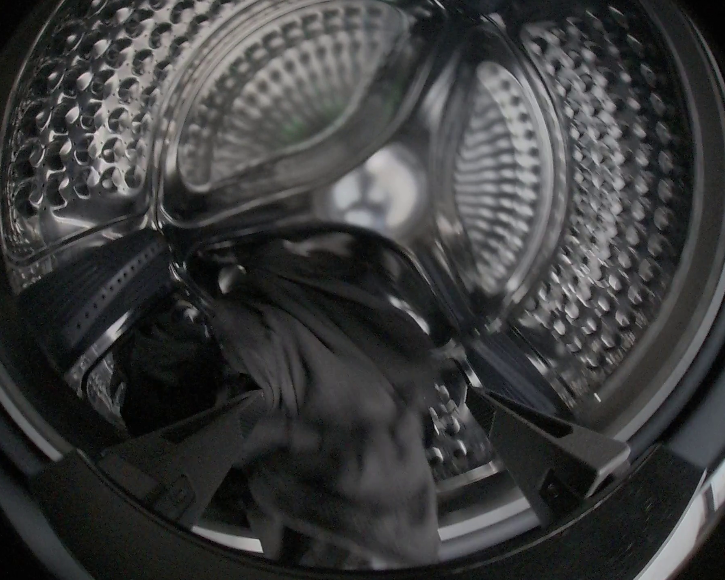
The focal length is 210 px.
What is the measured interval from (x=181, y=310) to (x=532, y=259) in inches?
18.38

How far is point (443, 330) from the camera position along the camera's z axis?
28.7cm

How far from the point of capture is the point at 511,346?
23.9 centimetres

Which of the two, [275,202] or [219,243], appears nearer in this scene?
[275,202]

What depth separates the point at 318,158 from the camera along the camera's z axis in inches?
6.19

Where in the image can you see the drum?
(606, 178)

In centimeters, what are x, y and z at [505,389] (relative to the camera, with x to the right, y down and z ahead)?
(15.5, 10.9, 19.0)

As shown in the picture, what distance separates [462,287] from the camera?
257 mm

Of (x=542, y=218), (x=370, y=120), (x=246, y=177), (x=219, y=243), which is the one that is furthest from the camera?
(x=542, y=218)

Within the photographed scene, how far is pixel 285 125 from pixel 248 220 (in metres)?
0.097

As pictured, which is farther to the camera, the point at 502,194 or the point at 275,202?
the point at 502,194

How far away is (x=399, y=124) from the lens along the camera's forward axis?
14.9 centimetres

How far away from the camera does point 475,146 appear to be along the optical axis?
18.4 cm

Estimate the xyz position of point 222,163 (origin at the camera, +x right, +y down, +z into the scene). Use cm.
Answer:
(-14.0, -12.6, 16.6)

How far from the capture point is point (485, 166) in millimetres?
197

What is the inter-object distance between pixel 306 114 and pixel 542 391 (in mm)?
350

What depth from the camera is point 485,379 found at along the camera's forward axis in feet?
0.746

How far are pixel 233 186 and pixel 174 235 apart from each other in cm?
9.7
